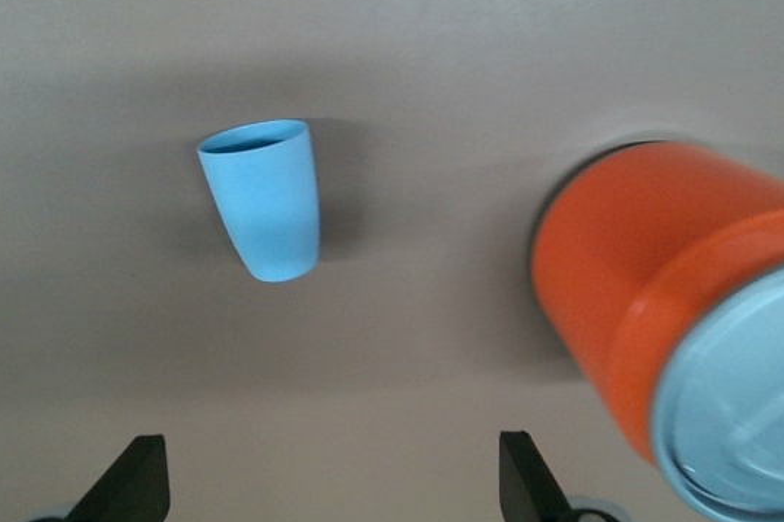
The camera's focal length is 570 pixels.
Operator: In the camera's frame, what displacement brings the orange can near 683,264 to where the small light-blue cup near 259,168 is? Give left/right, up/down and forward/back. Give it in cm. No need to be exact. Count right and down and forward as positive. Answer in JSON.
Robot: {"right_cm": -23, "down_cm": -6, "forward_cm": 10}
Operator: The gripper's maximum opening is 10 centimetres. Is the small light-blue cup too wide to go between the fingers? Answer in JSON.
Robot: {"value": false}
